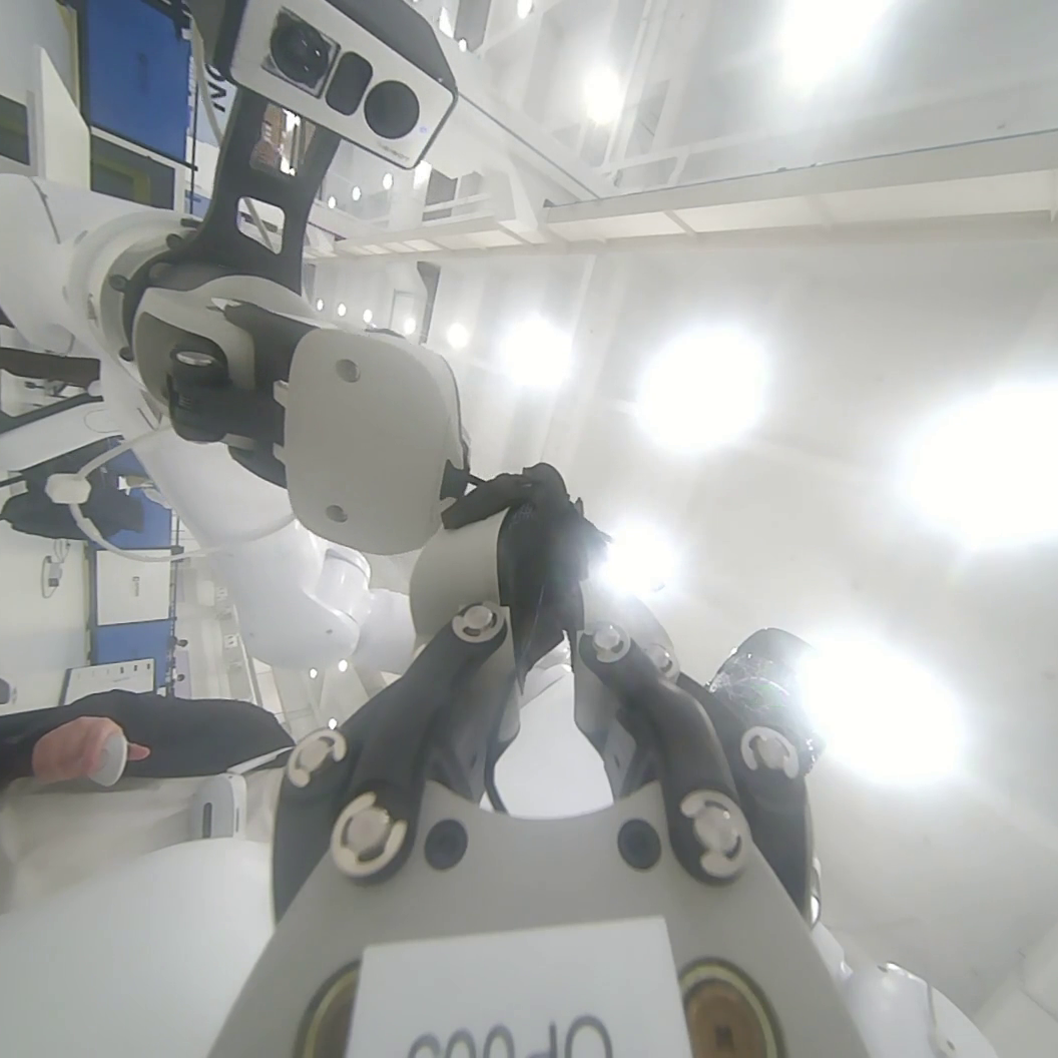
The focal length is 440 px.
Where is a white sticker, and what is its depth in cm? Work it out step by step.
Pixel: (598, 990)
Opposite edges: (359, 987), (678, 987)
Span in pixels = 678 - 359 = 319 px
Actual span ≈ 3.5 cm
Distance from the camera = focal length × actual span / span in pixels = 440 × 3.5 / 319 = 4.8 cm
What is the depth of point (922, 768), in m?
3.980
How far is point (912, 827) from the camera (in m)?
4.035
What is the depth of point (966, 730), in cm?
378.5
